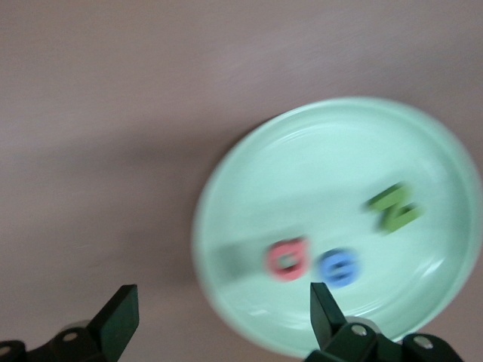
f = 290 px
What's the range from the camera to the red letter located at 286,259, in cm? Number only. 22.9
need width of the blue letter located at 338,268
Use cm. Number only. 3.2
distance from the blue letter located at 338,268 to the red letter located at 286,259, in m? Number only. 0.042
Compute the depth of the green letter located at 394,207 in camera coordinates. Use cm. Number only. 21.5
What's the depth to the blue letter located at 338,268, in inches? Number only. 9.0
